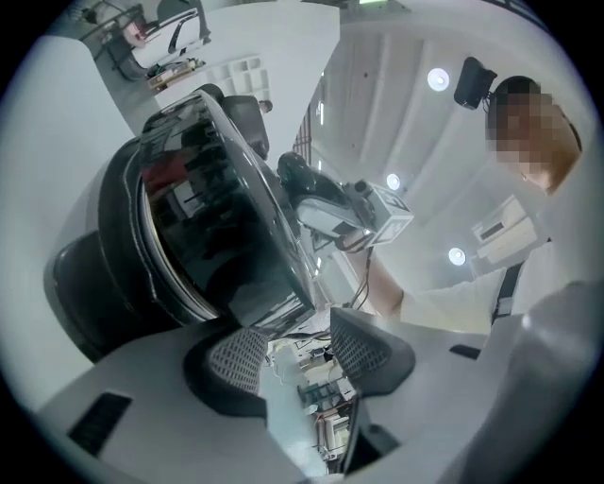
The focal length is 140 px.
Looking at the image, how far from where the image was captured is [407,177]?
4799mm

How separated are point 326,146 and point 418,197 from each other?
609.6cm

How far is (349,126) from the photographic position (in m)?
5.910

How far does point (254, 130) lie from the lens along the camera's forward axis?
59.9 centimetres

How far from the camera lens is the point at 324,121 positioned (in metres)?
7.062

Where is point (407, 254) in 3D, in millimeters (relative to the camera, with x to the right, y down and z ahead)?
(4814, 810, 5520)

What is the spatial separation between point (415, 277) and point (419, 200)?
3.157 m

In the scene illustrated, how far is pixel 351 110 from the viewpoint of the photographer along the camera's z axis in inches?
205.80

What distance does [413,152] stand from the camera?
404.1 cm

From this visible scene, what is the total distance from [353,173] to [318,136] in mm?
3380

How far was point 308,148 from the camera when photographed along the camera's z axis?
6.112 meters

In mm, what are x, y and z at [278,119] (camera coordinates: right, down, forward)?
(-531, -2945, 2980)

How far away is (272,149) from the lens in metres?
3.702

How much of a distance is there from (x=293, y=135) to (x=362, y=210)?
14.661ft

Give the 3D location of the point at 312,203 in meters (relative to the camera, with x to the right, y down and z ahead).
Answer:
(0.017, -0.044, 0.188)

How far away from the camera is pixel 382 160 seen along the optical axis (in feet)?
18.020

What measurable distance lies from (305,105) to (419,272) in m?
7.302

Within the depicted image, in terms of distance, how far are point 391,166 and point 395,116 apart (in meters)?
2.102
